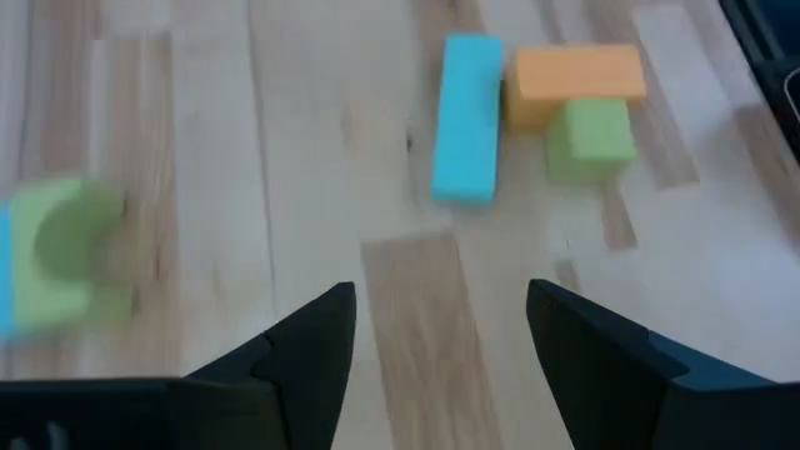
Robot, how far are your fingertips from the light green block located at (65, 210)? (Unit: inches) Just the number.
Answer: 6.7
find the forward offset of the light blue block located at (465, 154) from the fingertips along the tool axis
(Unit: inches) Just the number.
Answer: 3.8
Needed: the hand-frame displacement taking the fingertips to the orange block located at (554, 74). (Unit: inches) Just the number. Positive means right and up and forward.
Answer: (2.4, 2.3, 4.2)
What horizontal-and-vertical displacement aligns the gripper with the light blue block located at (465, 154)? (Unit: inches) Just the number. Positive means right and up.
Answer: (0.7, 0.9)
